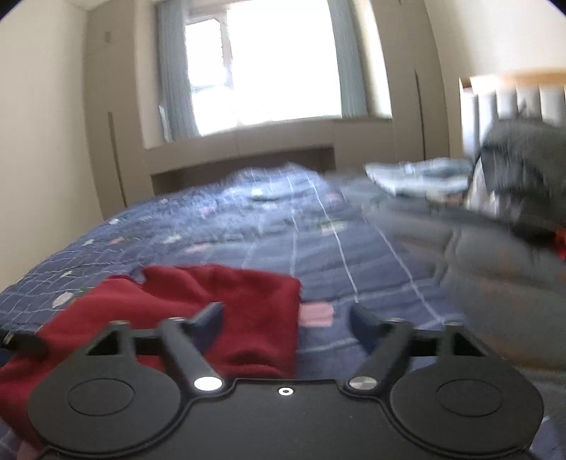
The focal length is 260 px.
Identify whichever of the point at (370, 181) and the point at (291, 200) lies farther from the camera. The point at (370, 181).
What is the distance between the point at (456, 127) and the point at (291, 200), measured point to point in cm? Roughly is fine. Approximately 182 cm.
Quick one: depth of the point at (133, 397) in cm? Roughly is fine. Approximately 4 cm.
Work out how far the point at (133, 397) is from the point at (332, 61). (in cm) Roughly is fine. Approximately 272 cm.
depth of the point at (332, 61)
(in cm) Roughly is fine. Approximately 206 cm.
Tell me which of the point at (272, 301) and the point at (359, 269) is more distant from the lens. The point at (359, 269).
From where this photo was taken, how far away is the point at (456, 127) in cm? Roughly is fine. Approximately 164 cm.
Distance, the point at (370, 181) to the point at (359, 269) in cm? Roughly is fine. Approximately 83 cm.
